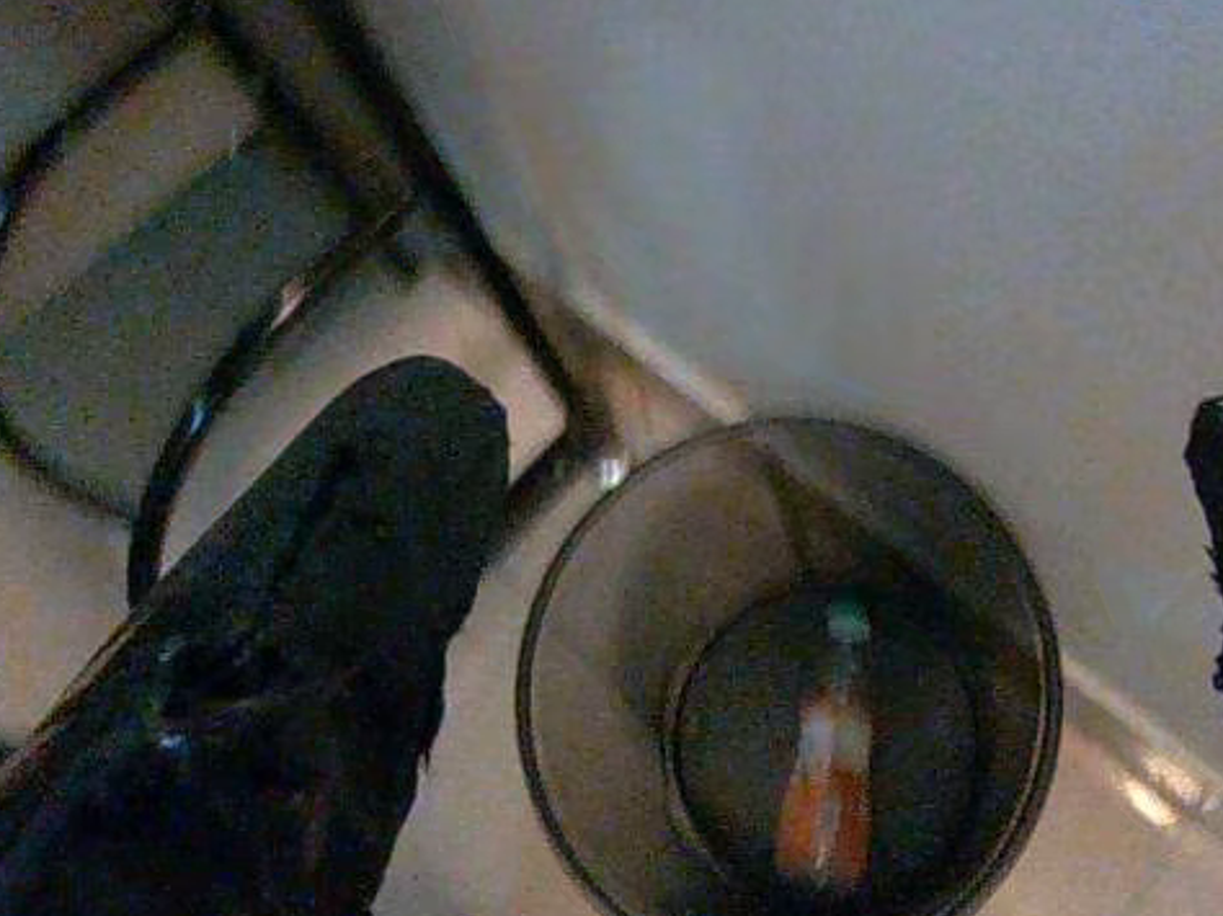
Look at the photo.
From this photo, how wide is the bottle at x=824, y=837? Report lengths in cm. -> Best guess: 4.4 centimeters.
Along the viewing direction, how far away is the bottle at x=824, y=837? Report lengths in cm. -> Around 60.5 centimeters.
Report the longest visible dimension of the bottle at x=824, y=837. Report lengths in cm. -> 16.6 centimeters, roughly.
